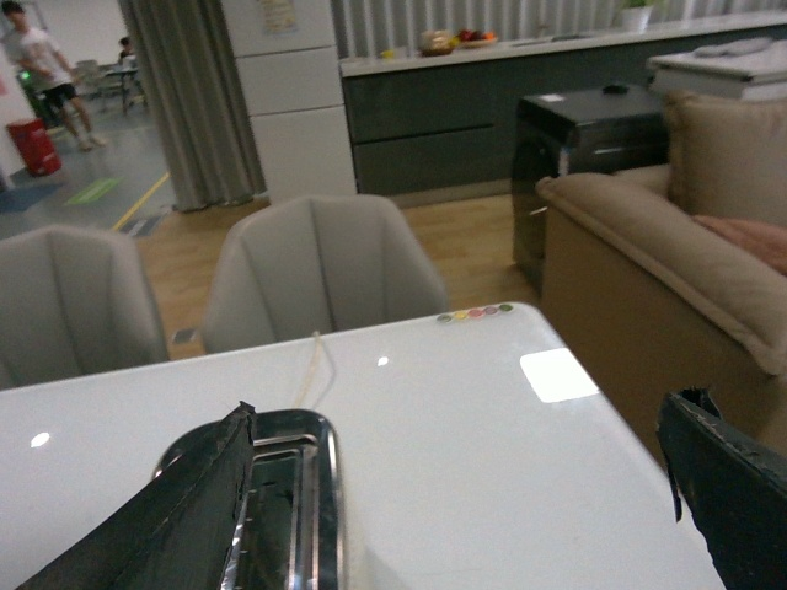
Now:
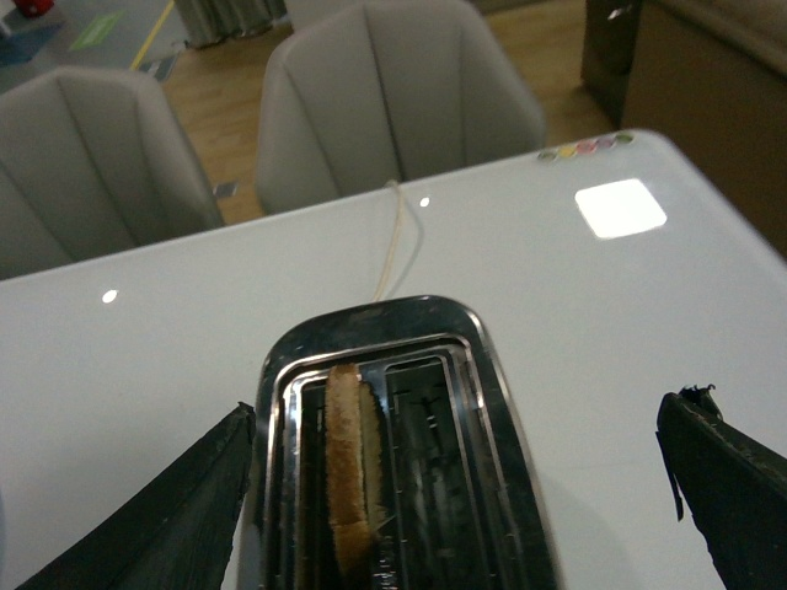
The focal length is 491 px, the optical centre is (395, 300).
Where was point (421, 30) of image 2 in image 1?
[352, 218]
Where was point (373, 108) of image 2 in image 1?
[311, 273]
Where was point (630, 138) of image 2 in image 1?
[510, 307]
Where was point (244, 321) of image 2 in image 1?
[166, 443]
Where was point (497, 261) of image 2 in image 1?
[391, 400]
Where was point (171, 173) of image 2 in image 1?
[129, 315]
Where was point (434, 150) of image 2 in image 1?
[361, 310]
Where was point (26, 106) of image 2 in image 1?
[15, 252]
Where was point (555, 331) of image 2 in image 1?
[429, 458]
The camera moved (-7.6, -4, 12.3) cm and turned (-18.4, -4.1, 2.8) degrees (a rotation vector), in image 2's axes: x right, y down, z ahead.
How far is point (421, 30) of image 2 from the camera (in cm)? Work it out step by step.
In image 1: (352, 218)
Lens distortion: small
With the camera's turn undone = (352, 218) rotated by (18.4, 4.1, -2.8) degrees = (376, 43)
Disparity in x = 376 - 421 = -45 px
Pixels from centre = 376 - 395 = -19 px
Depth = (focal length × move right - pixels from centre × move ahead) / disparity = (491 × (-7.6) - (-19) × 12.3) / (-45) = (-3731.6 - (-233.7)) / (-45) = -3497.9 / (-45) = 77.7 cm
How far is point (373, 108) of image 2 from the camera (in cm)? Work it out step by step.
In image 1: (311, 273)
Lens distortion: small
With the camera's turn undone = (311, 273) rotated by (18.4, 4.1, -2.8) degrees = (337, 111)
Disparity in x = 337 - 373 = -36 px
Pixels from centre = 337 - 395 = -58 px
Depth = (focal length × move right - pixels from centre × move ahead) / disparity = (491 × (-7.6) - (-58) × 12.3) / (-36) = (-3731.6 - (-713.4)) / (-36) = -3018.2 / (-36) = 83.8 cm
